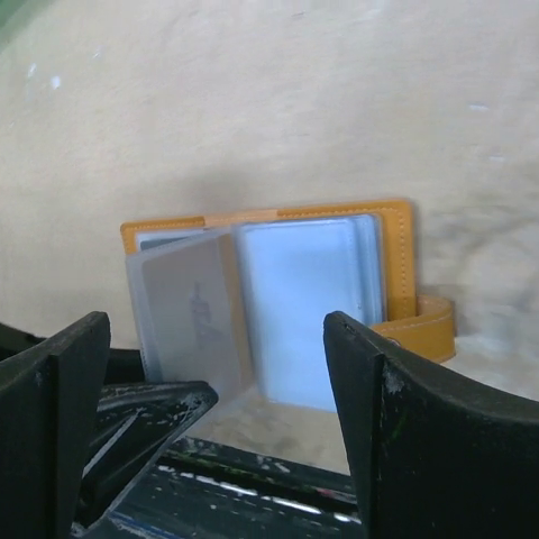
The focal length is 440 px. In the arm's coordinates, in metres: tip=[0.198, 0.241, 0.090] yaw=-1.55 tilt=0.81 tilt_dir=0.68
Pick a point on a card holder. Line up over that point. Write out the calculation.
Card holder: pixel (420, 322)
Going straight down, the gripper lands at: (294, 276)
Gap right in the image ≈ 0.056 m
Gap up in the image ≈ -0.008 m
Image right, in the arm's axes = (cos(yaw), sin(yaw)) = (cos(-1.55), sin(-1.55)) = (0.021, -1.000)
Image up, in the arm's axes = (-sin(yaw), cos(yaw)) = (1.000, 0.021)
Move = gap right · image right + gap up · image up = 0.056 · (0.021, -1.000) + (-0.008) · (1.000, 0.021) = (-0.007, -0.056) m
New position = tip + move = (0.198, 0.241) + (-0.007, -0.056) = (0.191, 0.185) m
Length of the move = √((-0.007)² + (-0.056)²) = 0.056 m
Lined up before moving (within 0.02 m)? 0.056 ≥ 0.02, so no
